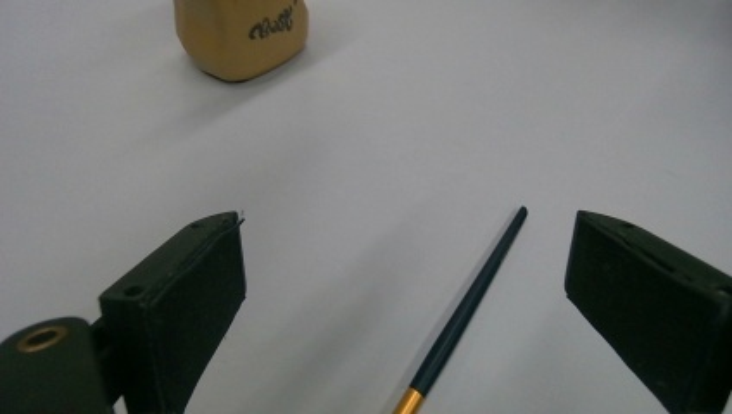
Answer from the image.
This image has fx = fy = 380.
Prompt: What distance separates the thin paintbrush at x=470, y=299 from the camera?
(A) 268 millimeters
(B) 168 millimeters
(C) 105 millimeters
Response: (B)

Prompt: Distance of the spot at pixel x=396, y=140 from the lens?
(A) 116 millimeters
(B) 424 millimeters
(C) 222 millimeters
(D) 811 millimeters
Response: (C)

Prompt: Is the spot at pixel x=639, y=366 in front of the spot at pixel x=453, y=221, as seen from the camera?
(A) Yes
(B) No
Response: (A)

